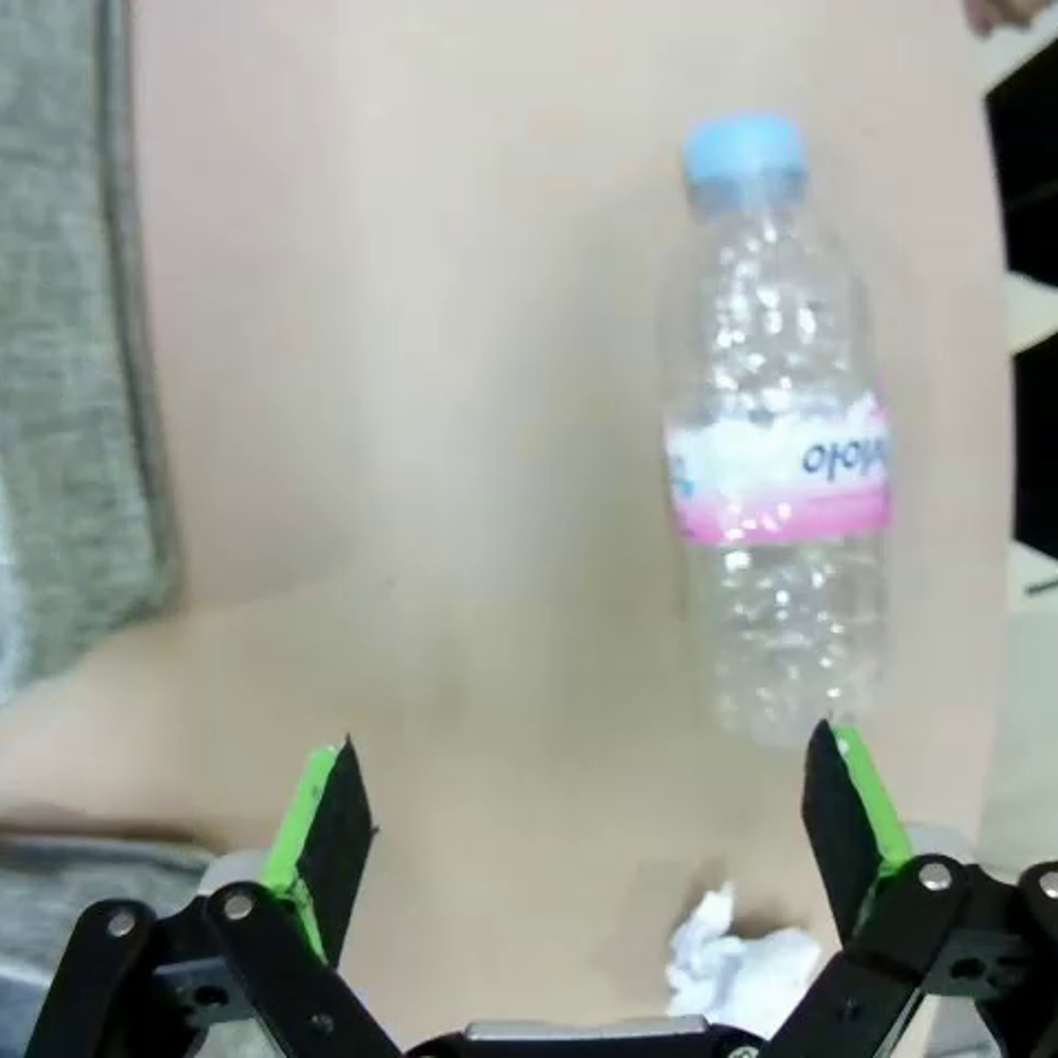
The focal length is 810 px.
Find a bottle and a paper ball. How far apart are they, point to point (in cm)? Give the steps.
Bottle: pixel (776, 422), depth ≈ 18.3 cm
Paper ball: pixel (743, 966), depth ≈ 24.7 cm
Offset in the image plane ≈ 17.4 cm
Depth offset = 24.7 - 18.3 = 6.4 cm
Distance = √(offset in the image plane² + depth offset²) = √(17.4² + 6.4²) = 18.5 cm
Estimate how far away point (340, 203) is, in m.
0.216
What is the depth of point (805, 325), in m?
0.183
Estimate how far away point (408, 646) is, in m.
0.243
